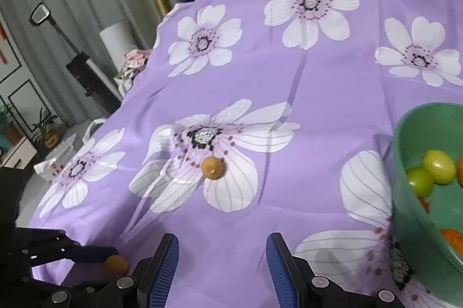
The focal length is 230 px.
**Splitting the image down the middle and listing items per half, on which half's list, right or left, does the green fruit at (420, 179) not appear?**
left

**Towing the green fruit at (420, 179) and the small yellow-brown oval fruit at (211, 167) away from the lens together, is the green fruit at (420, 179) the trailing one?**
yes

